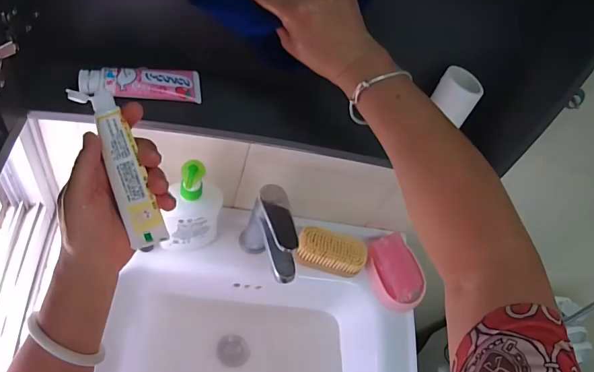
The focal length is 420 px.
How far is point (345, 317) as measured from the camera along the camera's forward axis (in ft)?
2.42

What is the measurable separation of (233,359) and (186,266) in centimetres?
19.0

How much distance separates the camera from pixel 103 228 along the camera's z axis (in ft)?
0.97

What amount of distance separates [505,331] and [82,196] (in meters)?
0.32

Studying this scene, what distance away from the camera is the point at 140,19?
1.380 feet

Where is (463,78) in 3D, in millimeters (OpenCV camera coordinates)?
(200, -126, 449)

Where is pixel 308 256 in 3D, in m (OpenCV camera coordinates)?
(0.021, 0.114, 0.674)

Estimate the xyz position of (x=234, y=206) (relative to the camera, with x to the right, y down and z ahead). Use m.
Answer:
(-0.109, 0.036, 0.719)

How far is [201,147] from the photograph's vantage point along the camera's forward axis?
0.62 metres

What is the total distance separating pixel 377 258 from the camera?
2.331 feet

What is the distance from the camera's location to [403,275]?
70.1 cm

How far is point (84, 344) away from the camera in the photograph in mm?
297

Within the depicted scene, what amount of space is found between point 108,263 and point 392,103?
0.27 metres

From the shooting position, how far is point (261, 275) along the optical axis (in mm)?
701

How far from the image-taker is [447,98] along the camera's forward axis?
454mm
